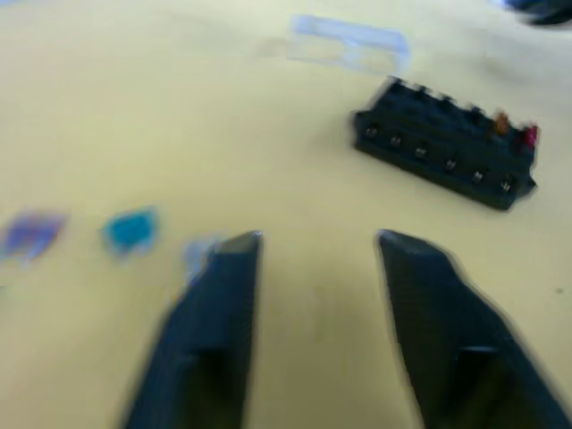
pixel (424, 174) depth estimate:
0.195 m
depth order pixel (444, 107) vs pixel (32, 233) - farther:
Pixel (444, 107)
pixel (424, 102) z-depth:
0.206 m
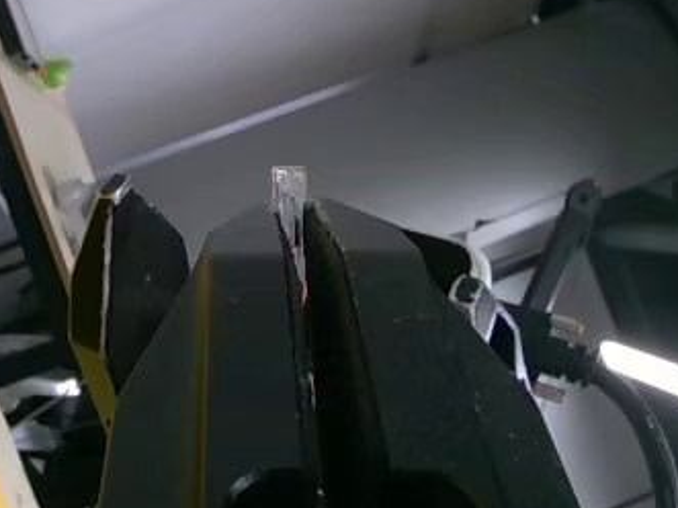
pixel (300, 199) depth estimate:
0.102 m
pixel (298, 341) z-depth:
0.068 m
